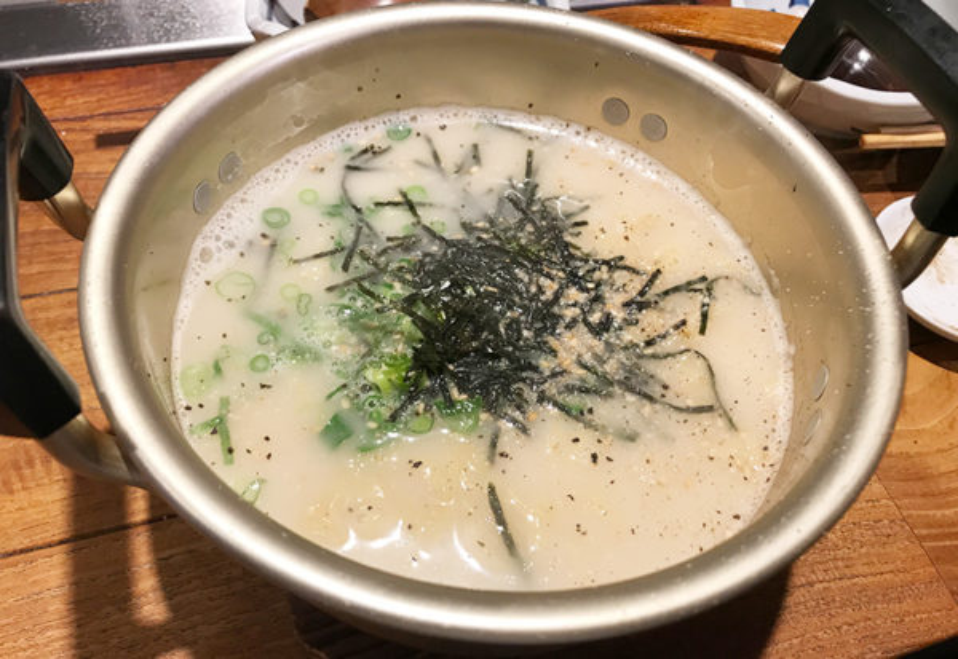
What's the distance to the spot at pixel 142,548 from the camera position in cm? 37.8 centimetres.
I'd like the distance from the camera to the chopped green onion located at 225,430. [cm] 35.7 centimetres.
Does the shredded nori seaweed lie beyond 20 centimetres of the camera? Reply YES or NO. YES.
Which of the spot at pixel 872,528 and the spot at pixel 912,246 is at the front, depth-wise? The spot at pixel 912,246.
